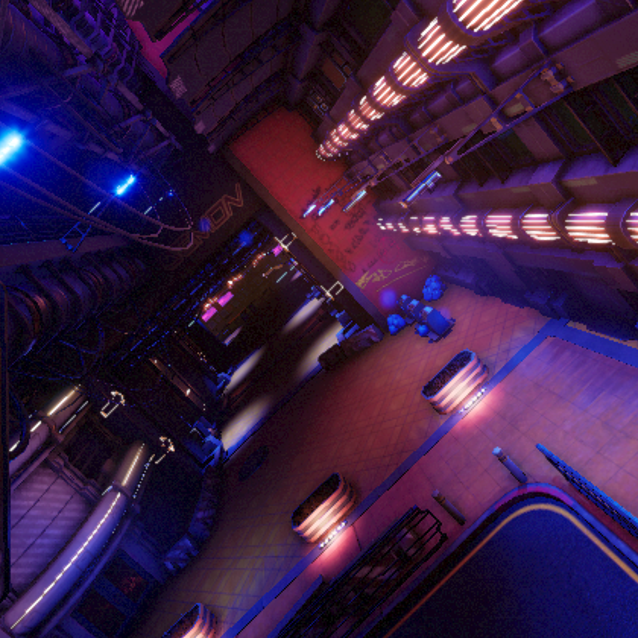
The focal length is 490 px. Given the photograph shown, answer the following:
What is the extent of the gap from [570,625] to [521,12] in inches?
417

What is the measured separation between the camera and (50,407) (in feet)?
74.8

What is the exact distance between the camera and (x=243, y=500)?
76.7 ft

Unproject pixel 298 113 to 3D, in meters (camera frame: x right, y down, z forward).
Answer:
(-1.02, -10.25, 23.02)

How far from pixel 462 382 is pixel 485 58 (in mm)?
10330

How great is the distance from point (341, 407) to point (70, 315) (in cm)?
1282

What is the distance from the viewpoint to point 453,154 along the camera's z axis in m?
7.40

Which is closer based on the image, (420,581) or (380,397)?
(420,581)

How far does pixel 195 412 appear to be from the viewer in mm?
36491

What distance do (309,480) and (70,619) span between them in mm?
10875

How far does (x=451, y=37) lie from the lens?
7.64 m

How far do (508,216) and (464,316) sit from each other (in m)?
9.15

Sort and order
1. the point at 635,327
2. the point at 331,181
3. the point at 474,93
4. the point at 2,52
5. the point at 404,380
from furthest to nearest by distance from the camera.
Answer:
the point at 331,181 → the point at 404,380 → the point at 635,327 → the point at 474,93 → the point at 2,52

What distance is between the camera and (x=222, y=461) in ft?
95.7

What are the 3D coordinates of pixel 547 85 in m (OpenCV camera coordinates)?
(3.82, -3.92, 7.83)

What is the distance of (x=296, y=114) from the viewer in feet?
75.5

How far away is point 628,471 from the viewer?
420 inches

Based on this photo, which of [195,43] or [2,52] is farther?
[195,43]

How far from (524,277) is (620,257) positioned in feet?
22.5

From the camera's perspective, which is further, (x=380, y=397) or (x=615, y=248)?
(x=380, y=397)

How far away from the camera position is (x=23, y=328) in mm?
11105

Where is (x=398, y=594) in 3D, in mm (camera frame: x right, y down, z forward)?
(1928, 6630, 12799)

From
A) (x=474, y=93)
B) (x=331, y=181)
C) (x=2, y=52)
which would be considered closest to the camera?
(x=2, y=52)
